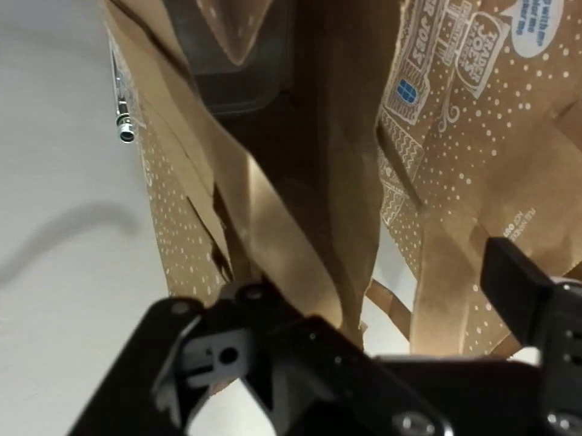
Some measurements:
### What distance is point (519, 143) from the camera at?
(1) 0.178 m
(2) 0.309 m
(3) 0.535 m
2

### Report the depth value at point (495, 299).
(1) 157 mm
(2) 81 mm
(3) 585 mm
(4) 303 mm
1

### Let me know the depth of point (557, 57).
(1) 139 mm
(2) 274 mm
2

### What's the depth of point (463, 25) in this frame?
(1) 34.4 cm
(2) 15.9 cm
1

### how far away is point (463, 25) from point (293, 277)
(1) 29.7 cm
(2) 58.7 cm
1

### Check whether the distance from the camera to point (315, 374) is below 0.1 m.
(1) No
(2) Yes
2

